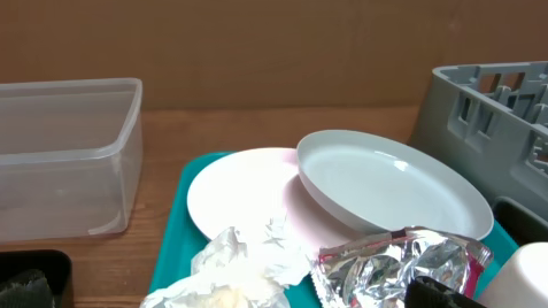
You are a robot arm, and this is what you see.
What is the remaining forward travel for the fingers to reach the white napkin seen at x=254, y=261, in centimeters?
12.1 cm.
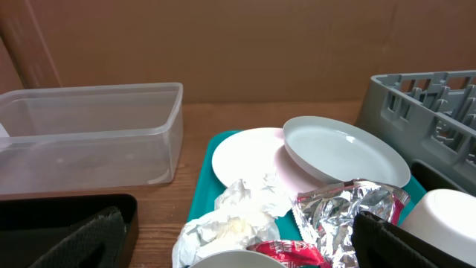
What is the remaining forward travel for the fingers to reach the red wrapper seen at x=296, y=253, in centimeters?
9.1 cm.
